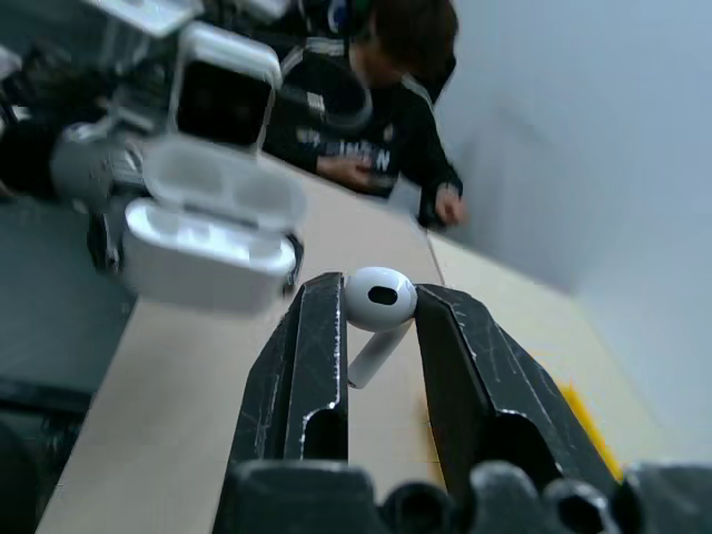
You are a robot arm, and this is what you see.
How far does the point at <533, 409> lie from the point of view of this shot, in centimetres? 6.0 centimetres
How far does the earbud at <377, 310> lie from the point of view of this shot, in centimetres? 9.3 centimetres
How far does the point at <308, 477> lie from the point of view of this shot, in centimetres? 4.7 centimetres
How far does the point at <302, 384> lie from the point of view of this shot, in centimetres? 6.1 centimetres
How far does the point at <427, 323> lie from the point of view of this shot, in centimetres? 8.9 centimetres
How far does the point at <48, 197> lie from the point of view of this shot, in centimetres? 31.0 centimetres
